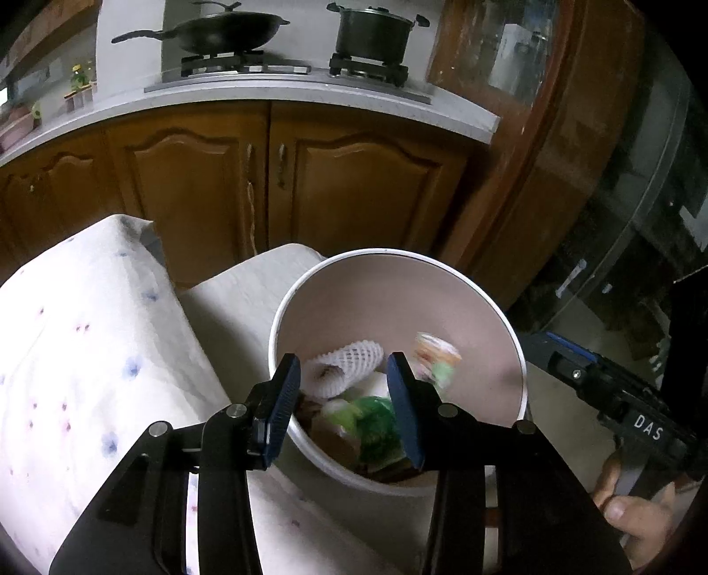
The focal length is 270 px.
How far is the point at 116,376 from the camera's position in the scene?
145mm

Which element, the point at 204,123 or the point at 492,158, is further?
the point at 492,158

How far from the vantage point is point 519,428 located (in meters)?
0.064

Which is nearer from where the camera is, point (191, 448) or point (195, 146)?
point (191, 448)

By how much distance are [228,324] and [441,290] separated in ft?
1.122

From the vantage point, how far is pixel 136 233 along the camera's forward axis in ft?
0.960

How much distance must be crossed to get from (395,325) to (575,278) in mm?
949

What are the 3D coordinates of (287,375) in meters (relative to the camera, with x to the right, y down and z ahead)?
(-0.021, 0.033, 0.102)

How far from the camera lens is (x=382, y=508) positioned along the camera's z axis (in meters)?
0.267

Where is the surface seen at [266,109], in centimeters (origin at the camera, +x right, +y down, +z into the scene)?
(-15.1, -36.9, 44.9)

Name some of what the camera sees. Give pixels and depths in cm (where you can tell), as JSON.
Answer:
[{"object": "green wrapper", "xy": [376, 424]}, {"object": "white bin", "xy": [491, 308], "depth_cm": 22.2}, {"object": "lidded pot", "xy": [376, 31]}, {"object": "blurred orange-and-green packet", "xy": [436, 358], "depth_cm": 28.7}, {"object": "wok", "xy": [221, 29]}, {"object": "pale bench", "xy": [283, 90], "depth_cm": 41.0}]

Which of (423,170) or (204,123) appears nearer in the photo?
(204,123)

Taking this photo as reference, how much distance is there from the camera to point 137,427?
129 mm

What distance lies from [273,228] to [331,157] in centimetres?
24.5

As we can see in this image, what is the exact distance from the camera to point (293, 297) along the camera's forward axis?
19.4 centimetres

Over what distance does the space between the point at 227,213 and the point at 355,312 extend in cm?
51.6

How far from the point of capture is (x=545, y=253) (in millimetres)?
565

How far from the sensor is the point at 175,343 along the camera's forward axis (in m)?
0.188
